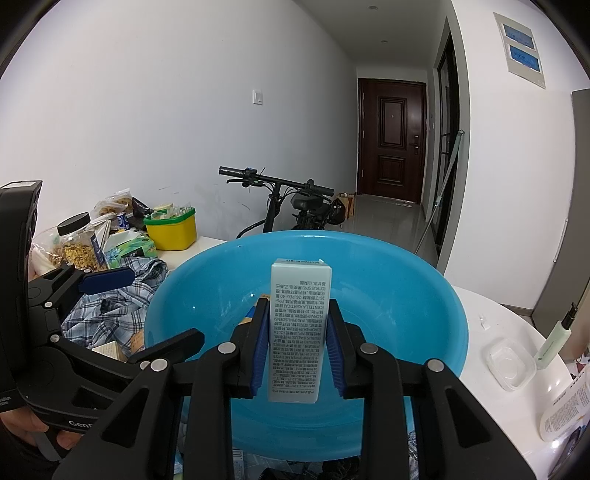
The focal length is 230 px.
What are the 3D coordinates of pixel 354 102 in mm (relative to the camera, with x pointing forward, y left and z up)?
(3014, -975, 2323)

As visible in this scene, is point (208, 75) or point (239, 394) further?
point (208, 75)

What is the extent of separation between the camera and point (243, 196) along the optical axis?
1294mm

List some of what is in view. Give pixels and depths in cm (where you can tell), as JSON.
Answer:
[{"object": "light green pen", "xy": [553, 340]}, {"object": "pale green carton", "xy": [299, 332], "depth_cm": 10.5}, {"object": "blue basin", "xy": [424, 295], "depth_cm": 23.9}, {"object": "bicycle", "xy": [297, 204], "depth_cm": 126.2}, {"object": "clear small plastic box", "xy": [511, 364]}]

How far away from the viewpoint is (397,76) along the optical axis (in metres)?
2.70

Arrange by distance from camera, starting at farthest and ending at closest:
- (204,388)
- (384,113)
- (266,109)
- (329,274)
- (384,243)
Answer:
(384,113)
(266,109)
(384,243)
(329,274)
(204,388)

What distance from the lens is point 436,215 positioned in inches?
92.08

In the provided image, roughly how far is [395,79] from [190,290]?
4.22 m

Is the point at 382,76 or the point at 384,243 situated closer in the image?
the point at 384,243

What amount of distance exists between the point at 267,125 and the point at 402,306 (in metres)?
1.41

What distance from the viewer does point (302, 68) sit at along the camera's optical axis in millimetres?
1503

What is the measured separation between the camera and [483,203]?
0.98 metres

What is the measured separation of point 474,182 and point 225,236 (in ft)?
4.89

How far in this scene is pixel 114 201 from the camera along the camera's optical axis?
0.56 m

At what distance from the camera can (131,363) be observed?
0.252 feet

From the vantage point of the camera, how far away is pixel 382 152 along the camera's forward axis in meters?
3.45

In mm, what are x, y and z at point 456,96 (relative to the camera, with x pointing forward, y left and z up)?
(1326, -1509, 1397)

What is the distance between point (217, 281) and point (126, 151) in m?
0.69
